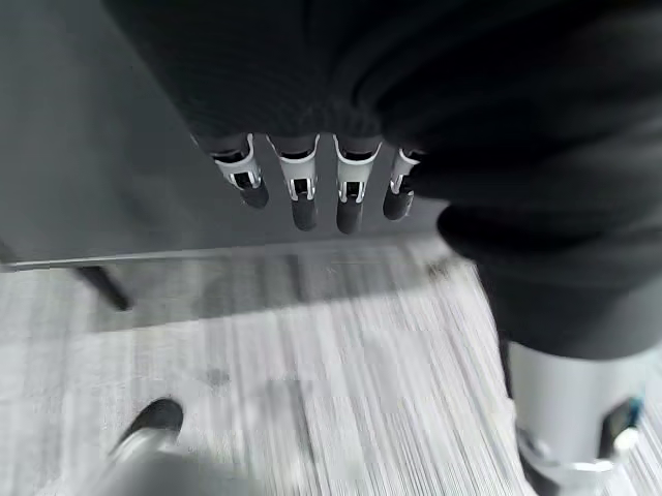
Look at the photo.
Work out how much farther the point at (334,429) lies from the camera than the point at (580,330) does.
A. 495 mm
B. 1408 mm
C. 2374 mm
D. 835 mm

A

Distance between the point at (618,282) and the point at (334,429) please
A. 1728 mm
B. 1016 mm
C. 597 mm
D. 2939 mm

C

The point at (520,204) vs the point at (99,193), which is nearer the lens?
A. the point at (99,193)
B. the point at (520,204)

B

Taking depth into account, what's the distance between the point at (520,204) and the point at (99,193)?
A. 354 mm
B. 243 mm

A

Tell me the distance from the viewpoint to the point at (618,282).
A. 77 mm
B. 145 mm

A

